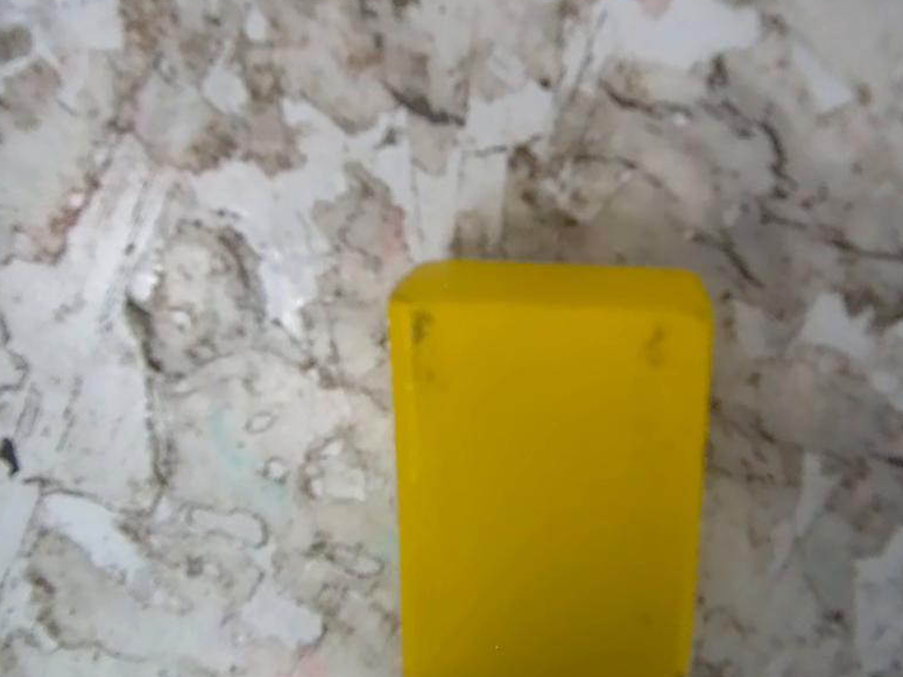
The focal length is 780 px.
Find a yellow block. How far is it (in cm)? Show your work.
Location: (534, 506)
Endpoints: (403, 644), (690, 644)
Size in the image = 690 - 403 = 287 px
True size ≈ 2.9 cm
Distance from the camera = focal length * true size / size in the image = 780 * 2.9 / 287 = 7.9 cm
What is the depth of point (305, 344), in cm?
9.3
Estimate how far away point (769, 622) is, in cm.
9.6
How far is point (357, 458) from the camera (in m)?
0.096
